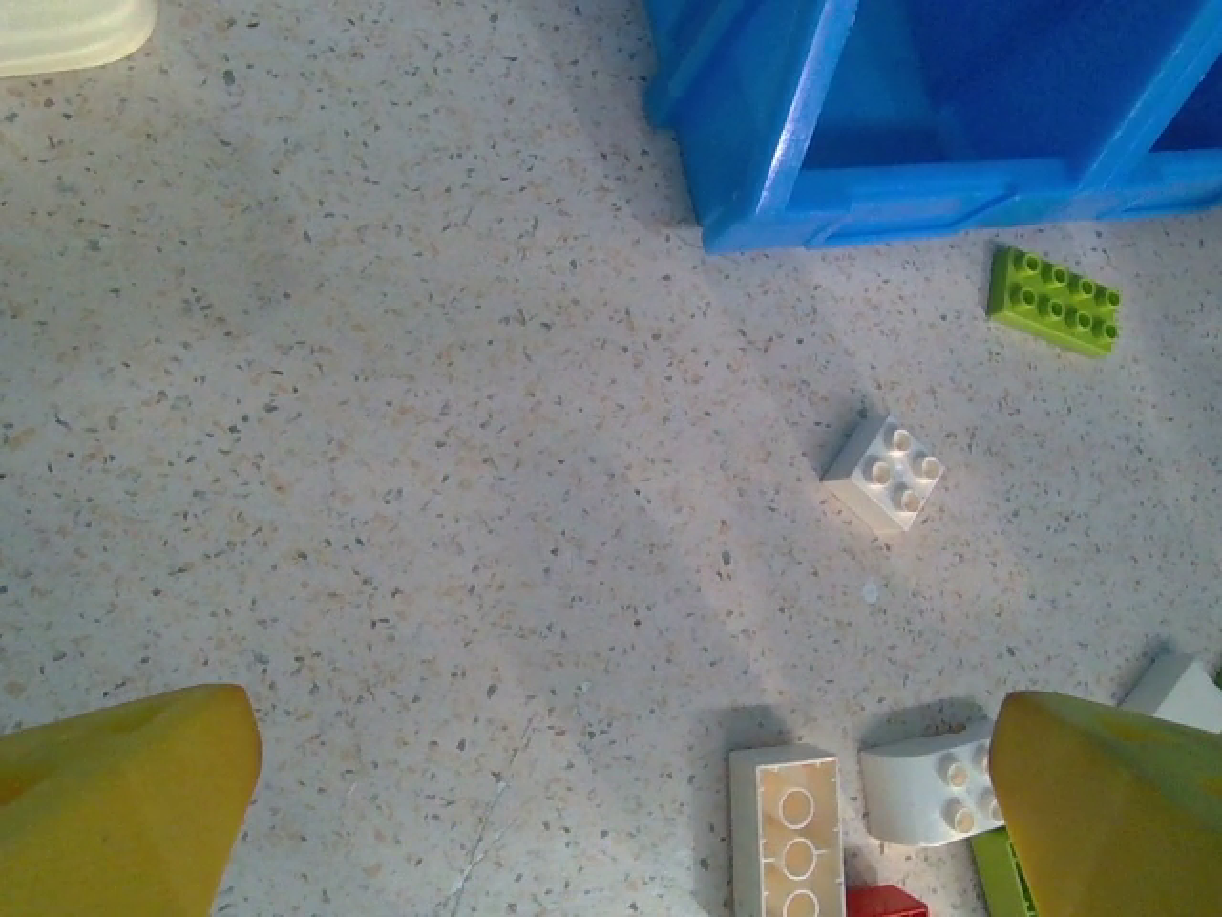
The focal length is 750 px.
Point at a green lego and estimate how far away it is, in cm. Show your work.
Position in the image: (1045, 300)
Edge pixels: (1040, 336), (1066, 270)
Apparent size = √((1066 - 1040)² + (336 - 270)²) = 71 px
Actual size ≈ 3.2 cm
Distance from the camera = focal length × actual size / apparent size = 750 × 3.2 / 71 = 33.8 cm
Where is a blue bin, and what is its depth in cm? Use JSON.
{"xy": [1020, 86], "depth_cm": 28.5}
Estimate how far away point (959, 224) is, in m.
0.282
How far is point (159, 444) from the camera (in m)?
0.219
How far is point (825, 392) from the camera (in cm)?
29.5
